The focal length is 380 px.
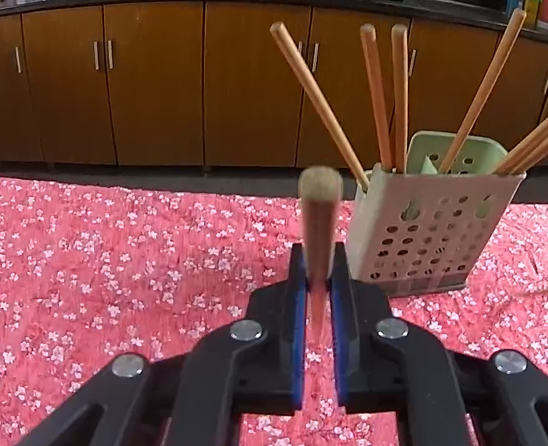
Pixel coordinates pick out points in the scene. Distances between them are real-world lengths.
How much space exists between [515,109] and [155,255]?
5.527ft

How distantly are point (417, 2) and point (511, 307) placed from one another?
53.77 inches

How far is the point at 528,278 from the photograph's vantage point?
14.12 inches

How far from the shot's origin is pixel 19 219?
379mm

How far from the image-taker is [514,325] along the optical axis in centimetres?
30.9

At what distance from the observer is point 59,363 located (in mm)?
261

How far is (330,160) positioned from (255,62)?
520 millimetres

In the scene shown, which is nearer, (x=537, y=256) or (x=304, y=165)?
(x=537, y=256)

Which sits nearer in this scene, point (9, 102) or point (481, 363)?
point (481, 363)

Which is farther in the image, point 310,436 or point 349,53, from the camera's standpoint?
point 349,53

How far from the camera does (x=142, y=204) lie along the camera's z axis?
421mm

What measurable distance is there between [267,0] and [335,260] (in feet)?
4.12

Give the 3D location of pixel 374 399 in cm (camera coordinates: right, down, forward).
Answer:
(1.9, 3.7, 7.1)

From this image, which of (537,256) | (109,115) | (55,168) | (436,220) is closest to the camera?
(436,220)

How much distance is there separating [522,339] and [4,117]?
71.57 inches

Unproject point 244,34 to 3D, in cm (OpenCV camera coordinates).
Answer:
(-11.5, -63.6, 119.9)

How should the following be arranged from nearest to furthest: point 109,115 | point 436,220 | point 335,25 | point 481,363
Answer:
point 481,363 → point 436,220 → point 335,25 → point 109,115

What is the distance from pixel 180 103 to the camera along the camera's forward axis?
4.434 feet

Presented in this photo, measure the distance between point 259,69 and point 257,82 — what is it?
0.05m

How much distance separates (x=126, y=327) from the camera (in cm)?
30.0

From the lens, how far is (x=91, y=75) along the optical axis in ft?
4.09

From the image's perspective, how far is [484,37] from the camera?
1.22 metres

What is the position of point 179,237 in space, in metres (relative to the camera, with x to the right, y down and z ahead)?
(-0.097, 0.017, 0.388)
